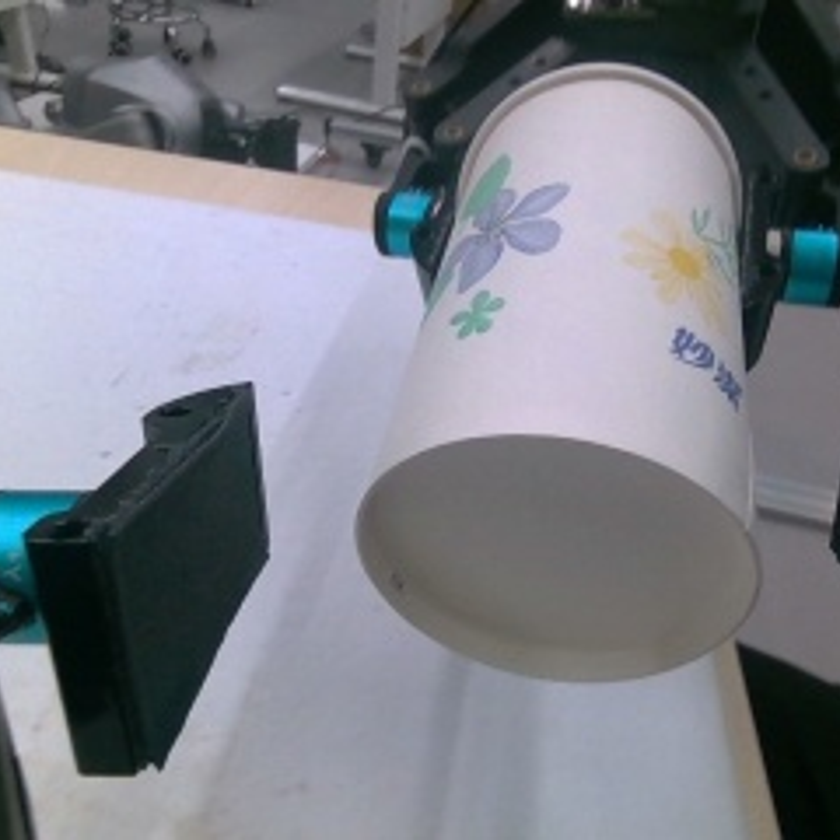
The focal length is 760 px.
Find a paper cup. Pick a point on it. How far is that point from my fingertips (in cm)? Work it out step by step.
Where the fingertips would meet: pixel (548, 469), depth: about 11.4 cm
Paper cup: pixel (551, 523), depth: about 9.7 cm
Forward = object depth - fingertip depth = 9.7 - 11.4 = -1.7 cm
Right of the fingertips: about -0.1 cm
Down from the fingertips: about 0.6 cm
Straight-line distance = sqrt(forward^2 + right^2 + down^2) = sqrt((-1.7)^2 + (-0.1)^2 + 0.6^2) = 1.8 cm
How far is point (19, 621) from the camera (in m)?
0.074
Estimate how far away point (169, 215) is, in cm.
44.1
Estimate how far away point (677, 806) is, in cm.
20.9
